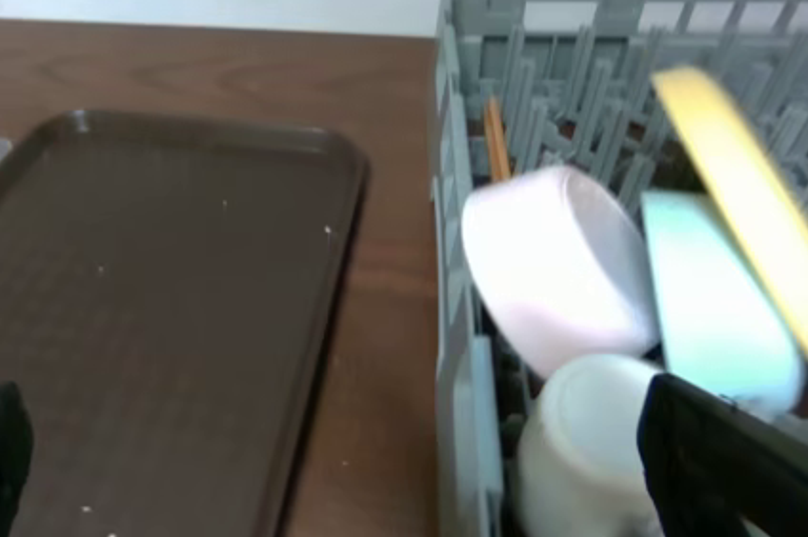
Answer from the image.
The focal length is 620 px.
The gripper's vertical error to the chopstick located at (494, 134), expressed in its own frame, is 3.2 inches down.
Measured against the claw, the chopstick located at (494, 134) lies right.
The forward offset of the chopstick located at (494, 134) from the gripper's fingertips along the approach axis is 15.9 inches.
